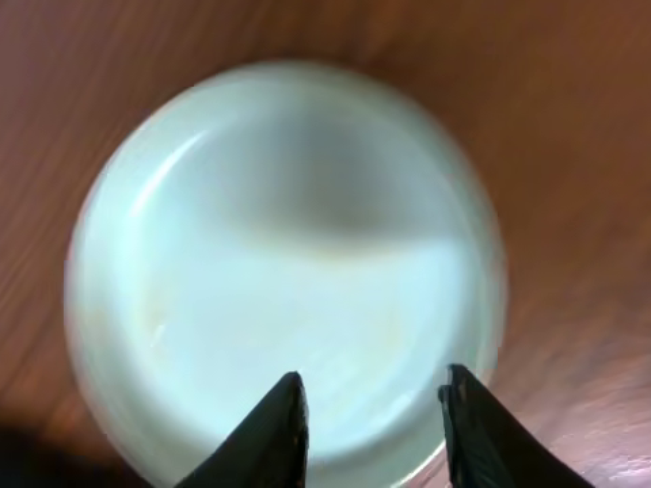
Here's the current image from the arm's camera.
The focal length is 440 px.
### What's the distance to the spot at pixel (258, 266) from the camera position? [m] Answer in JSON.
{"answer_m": 0.204}

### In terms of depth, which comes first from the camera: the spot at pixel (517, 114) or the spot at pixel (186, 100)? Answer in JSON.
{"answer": "spot at pixel (517, 114)"}

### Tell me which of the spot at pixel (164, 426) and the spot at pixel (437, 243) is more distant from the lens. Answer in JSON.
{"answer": "spot at pixel (164, 426)"}

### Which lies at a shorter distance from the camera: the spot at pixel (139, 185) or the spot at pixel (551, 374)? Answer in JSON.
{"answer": "spot at pixel (551, 374)"}

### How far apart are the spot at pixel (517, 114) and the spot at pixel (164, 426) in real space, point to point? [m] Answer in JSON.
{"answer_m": 0.213}

